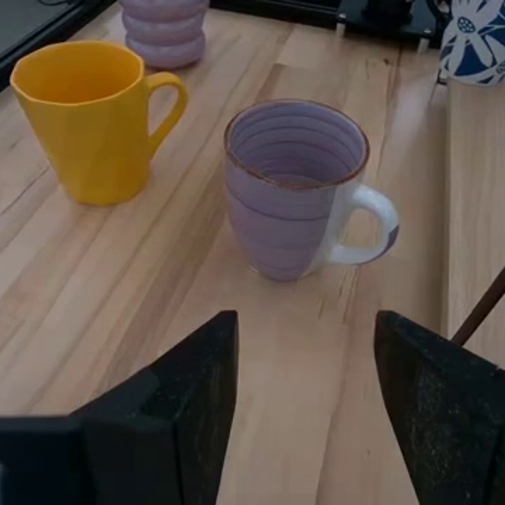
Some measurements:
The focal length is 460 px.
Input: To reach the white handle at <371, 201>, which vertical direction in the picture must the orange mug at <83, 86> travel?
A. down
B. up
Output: A.
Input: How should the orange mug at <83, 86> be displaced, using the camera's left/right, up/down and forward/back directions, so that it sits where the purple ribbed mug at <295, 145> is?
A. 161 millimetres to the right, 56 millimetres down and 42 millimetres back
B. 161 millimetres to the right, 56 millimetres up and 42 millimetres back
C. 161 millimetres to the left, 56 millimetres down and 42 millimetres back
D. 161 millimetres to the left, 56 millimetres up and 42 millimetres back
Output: A.
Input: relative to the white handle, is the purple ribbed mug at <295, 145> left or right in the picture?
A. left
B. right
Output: A.
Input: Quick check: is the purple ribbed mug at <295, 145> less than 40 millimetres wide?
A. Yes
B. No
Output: B.
